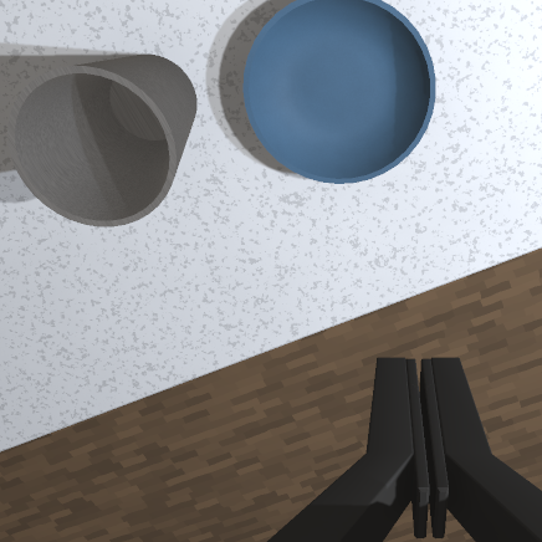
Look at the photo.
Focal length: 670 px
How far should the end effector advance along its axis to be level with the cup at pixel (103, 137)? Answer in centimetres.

24.3cm

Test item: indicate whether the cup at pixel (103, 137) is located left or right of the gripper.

Left

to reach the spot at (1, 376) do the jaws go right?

No

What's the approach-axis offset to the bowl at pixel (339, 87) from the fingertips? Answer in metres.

0.268m

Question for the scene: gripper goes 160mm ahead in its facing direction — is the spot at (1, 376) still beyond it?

Yes

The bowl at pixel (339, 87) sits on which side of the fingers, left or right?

Left

